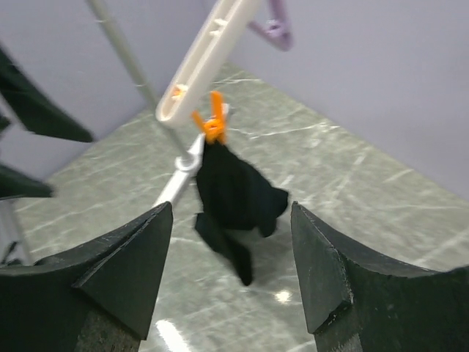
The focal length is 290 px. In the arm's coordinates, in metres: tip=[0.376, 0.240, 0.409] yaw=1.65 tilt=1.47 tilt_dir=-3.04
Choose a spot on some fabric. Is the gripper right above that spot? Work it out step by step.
Fabric: pixel (239, 201)
Going straight down, the gripper lands at: (285, 318)
Gap right in the picture ≈ -0.032 m
Gap up in the picture ≈ 0.105 m
Picture right, in the arm's axes = (cos(yaw), sin(yaw)) = (cos(1.65), sin(1.65)) = (-0.079, 0.997)
Picture up, in the arm's axes = (-sin(yaw), cos(yaw)) = (-0.997, -0.079)
Move = gap right × picture right + gap up × picture up = -0.032 × (-0.079, 0.997) + 0.105 × (-0.997, -0.079) = (-0.102, -0.040) m
New position = tip + move = (0.376, 0.240) + (-0.102, -0.040) = (0.274, 0.200) m
Length of the move = √((-0.102)² + (-0.040)²) = 0.110 m
Lined up (within 0.02 m)? 0.110 ≥ 0.02, so no
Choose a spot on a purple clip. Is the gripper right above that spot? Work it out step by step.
Purple clip: pixel (277, 33)
Going straight down, the gripper lands at: (285, 318)
Gap right in the picture ≈ 0.035 m (measured in the arm's xy plane; from this camera angle, the point appears left of the landing spot)
Gap up in the picture ≈ 0.151 m
Picture right, in the arm's axes = (cos(yaw), sin(yaw)) = (cos(1.65), sin(1.65)) = (-0.079, 0.997)
Picture up, in the arm's axes = (-sin(yaw), cos(yaw)) = (-0.997, -0.079)
Move = gap right × picture right + gap up × picture up = 0.035 × (-0.079, 0.997) + 0.151 × (-0.997, -0.079) = (-0.153, 0.023) m
New position = tip + move = (0.376, 0.240) + (-0.153, 0.023) = (0.223, 0.263) m
Length of the move = √((-0.153)² + 0.023²) = 0.155 m
Lined up (within 0.02 m)? 0.155 ≥ 0.02, so no
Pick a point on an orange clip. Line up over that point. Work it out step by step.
Orange clip: pixel (214, 128)
Going straight down, the gripper lands at: (285, 318)
Gap right in the picture ≈ -0.032 m
Gap up in the picture ≈ 0.117 m
Picture right, in the arm's axes = (cos(yaw), sin(yaw)) = (cos(1.65), sin(1.65)) = (-0.079, 0.997)
Picture up, in the arm's axes = (-sin(yaw), cos(yaw)) = (-0.997, -0.079)
Move = gap right × picture right + gap up × picture up = -0.032 × (-0.079, 0.997) + 0.117 × (-0.997, -0.079) = (-0.114, -0.041) m
New position = tip + move = (0.376, 0.240) + (-0.114, -0.041) = (0.262, 0.199) m
Length of the move = √((-0.114)² + (-0.041)²) = 0.121 m
Lined up to begin with (within 0.02 m)? 0.121 ≥ 0.02, so no
